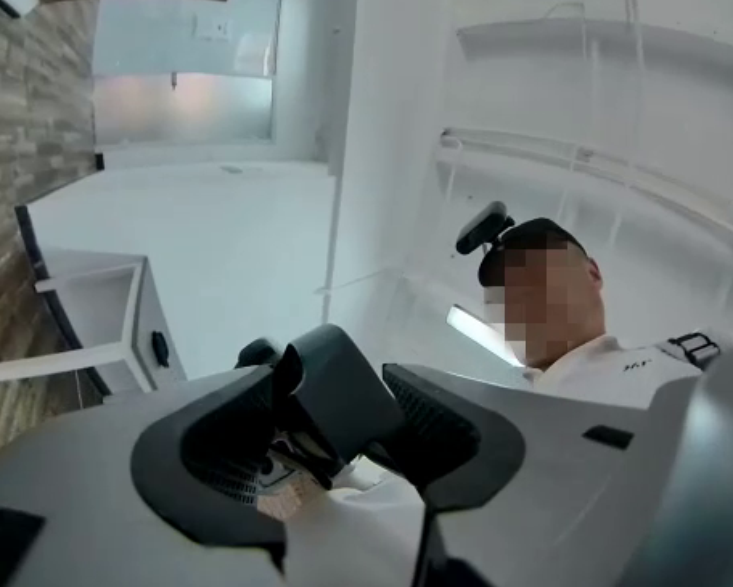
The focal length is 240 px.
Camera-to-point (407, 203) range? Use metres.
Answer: 2.29
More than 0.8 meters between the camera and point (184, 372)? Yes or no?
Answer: yes
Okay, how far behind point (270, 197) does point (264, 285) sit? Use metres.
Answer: 0.33
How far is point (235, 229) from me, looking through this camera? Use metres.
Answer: 1.36
